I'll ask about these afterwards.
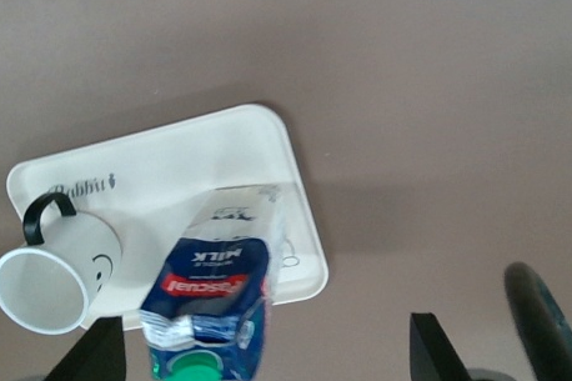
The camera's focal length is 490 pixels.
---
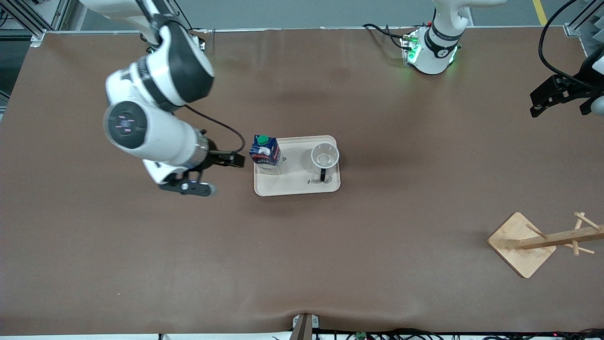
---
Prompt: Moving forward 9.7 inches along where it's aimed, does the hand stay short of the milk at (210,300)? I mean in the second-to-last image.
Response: no

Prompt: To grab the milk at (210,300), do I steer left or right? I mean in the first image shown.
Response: left

